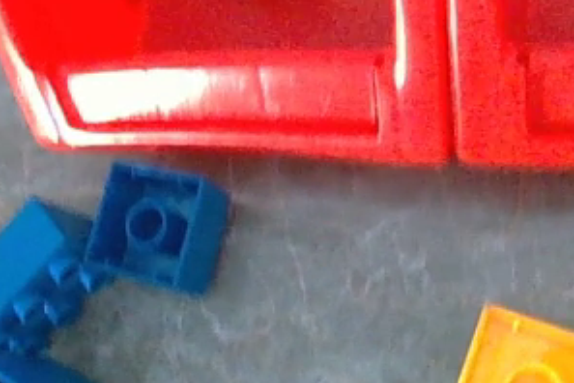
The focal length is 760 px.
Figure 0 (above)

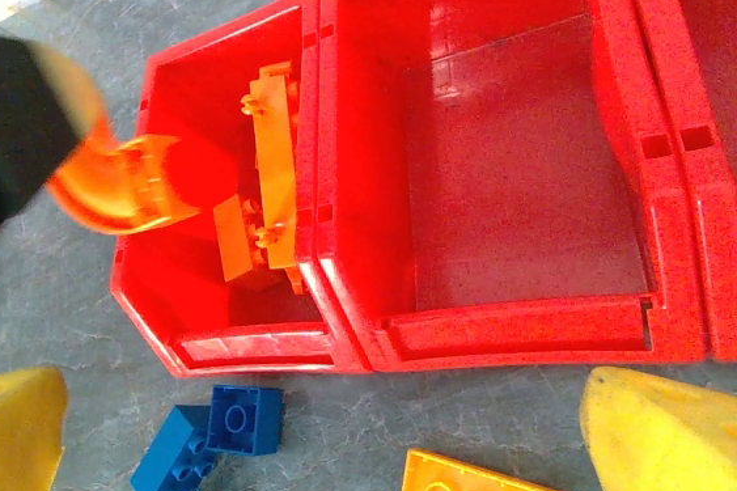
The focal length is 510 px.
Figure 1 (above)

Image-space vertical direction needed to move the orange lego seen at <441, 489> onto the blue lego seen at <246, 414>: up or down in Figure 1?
Up
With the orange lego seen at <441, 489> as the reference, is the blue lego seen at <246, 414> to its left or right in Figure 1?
Left
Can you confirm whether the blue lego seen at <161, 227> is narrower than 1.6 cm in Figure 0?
No
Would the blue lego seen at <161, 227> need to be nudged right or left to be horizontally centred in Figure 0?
Right
